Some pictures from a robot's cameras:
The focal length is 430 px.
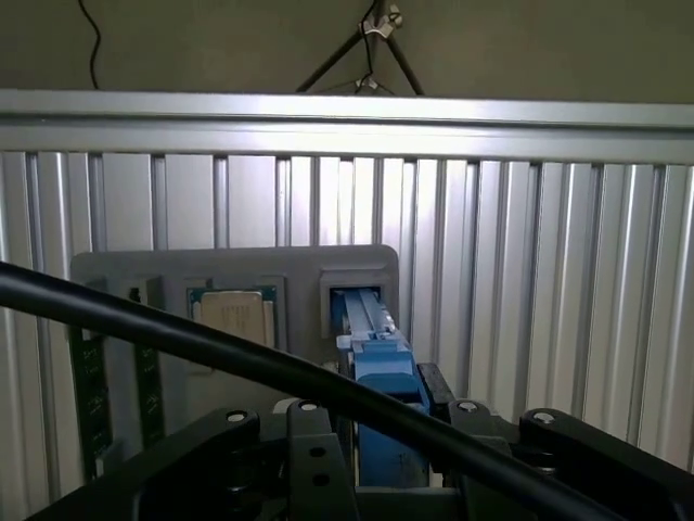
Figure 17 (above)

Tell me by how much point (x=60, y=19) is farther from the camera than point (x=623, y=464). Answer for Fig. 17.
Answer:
0.957 m.
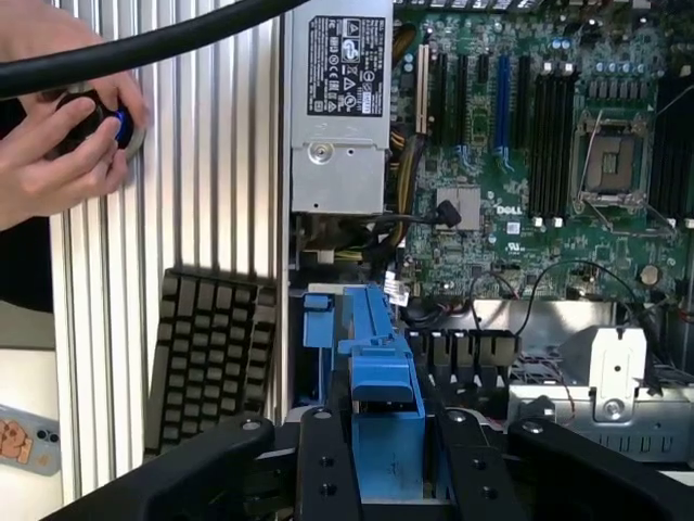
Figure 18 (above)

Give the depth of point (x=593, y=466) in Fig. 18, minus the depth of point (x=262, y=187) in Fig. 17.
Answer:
-0.181 m.
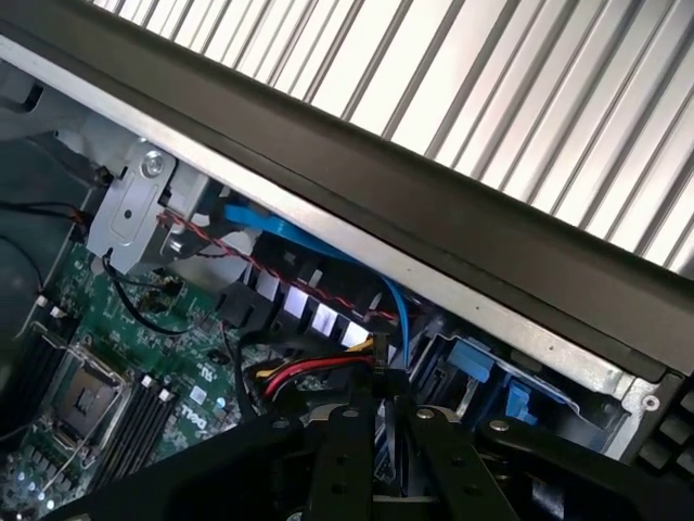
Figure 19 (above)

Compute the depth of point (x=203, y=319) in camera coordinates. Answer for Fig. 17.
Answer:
0.254 m.
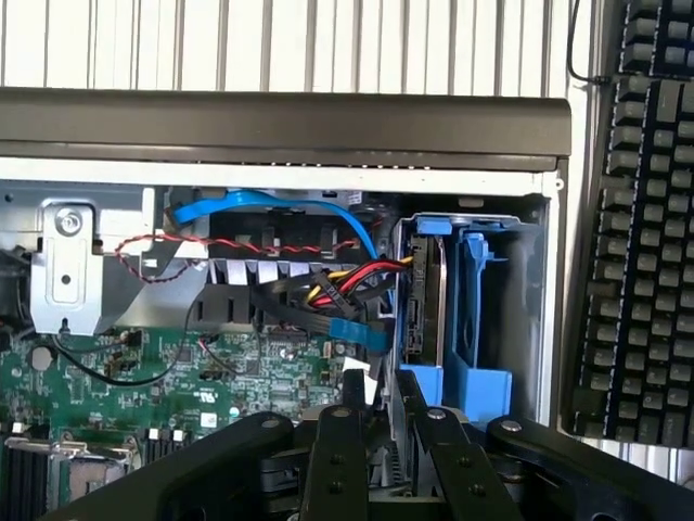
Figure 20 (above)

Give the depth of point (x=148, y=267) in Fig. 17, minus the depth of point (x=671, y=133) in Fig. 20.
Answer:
-0.063 m.
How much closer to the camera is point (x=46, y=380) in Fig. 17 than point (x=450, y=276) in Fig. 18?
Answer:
0.167 m.
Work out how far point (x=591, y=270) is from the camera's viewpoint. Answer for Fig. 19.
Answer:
0.144 m.
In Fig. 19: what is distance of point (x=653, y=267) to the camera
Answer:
0.145 m.
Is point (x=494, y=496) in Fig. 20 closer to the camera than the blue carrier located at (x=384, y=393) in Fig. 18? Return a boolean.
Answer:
True
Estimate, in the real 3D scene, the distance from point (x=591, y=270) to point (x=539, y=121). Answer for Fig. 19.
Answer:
0.217 m.
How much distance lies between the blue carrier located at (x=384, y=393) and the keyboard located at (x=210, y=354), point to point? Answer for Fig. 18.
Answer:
0.362 m.
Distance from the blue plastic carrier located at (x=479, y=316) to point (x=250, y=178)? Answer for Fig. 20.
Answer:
0.141 m.
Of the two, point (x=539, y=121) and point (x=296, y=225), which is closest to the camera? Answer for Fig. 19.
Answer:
Point (x=296, y=225).
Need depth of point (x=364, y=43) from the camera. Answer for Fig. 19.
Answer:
0.361 m.
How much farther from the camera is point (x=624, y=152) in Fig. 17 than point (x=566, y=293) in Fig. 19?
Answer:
0.126 m.
